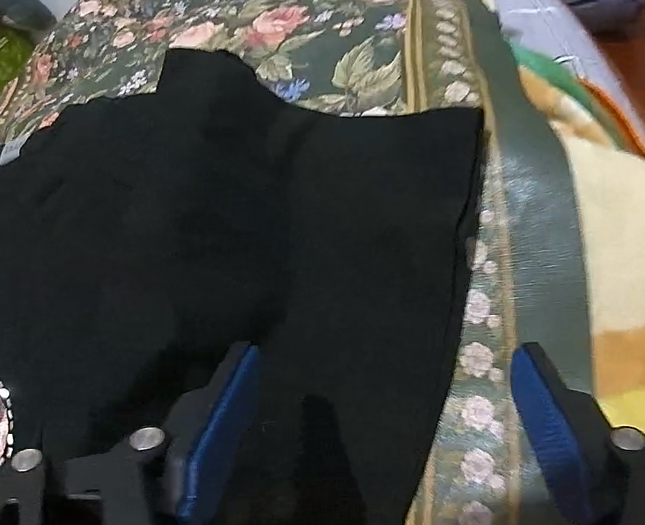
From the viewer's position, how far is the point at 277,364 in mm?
159

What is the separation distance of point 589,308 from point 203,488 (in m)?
0.128

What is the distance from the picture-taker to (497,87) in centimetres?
17.7

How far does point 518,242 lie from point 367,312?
0.060 meters

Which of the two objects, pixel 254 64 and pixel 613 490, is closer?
pixel 613 490

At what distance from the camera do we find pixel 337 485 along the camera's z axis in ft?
0.454

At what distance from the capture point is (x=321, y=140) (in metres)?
0.190

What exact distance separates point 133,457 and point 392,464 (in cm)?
9.5

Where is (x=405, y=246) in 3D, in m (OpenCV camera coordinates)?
(0.031, -0.006, 0.160)

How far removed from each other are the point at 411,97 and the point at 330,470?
0.158 meters

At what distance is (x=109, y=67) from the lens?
12.28 inches

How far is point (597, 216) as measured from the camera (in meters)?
0.134

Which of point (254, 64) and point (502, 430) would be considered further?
point (254, 64)

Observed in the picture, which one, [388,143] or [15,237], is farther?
[15,237]

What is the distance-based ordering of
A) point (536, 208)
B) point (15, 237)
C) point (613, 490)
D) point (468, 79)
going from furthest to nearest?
point (15, 237)
point (468, 79)
point (536, 208)
point (613, 490)

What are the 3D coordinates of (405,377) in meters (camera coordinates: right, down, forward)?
(0.028, 0.040, 0.148)

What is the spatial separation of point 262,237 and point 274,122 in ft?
0.200

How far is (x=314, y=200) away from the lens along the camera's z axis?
17.8 centimetres

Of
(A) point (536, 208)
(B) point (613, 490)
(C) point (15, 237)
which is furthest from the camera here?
(C) point (15, 237)

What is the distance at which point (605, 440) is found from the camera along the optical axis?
0.065m

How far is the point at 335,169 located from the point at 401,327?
0.071 metres

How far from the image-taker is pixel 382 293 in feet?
0.523

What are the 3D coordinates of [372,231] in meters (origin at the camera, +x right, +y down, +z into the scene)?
(0.019, -0.012, 0.166)
